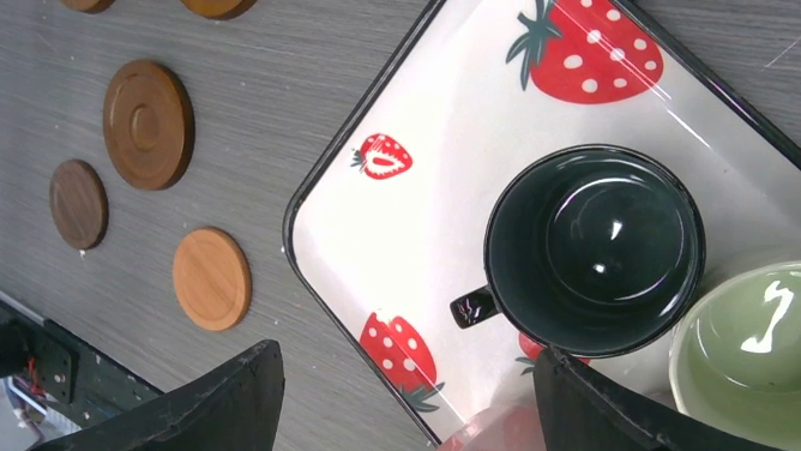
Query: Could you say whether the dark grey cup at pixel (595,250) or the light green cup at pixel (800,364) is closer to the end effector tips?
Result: The dark grey cup.
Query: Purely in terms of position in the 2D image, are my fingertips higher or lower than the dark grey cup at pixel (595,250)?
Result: Lower.
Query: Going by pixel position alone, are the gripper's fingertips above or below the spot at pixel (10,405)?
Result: Above.
